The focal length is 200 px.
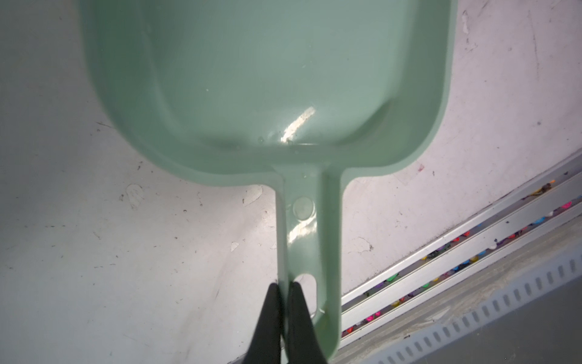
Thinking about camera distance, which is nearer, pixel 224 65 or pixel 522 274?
pixel 224 65

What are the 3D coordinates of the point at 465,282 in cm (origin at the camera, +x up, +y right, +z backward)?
(-9.4, 17.7, -20.1)

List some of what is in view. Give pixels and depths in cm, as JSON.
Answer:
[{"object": "green dustpan", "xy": [267, 79], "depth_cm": 10.5}]

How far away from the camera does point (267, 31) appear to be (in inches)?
4.03

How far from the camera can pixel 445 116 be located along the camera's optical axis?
144 millimetres

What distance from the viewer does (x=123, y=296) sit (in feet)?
0.578

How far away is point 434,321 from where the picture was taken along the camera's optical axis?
0.211 m

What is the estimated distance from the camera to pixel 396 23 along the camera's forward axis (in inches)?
4.17

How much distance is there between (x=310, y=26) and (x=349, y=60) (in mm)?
26

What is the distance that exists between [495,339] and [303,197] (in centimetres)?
30.8

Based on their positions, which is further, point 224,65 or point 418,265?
point 418,265

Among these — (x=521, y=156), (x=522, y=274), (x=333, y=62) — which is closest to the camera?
(x=333, y=62)

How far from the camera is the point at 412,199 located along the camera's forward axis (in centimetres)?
16.4

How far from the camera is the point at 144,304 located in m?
0.180

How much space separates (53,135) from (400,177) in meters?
0.240

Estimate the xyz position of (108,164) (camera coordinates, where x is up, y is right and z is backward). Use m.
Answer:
(0.010, -0.121, -0.140)

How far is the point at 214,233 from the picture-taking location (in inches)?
6.34

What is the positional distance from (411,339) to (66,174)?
0.338 meters
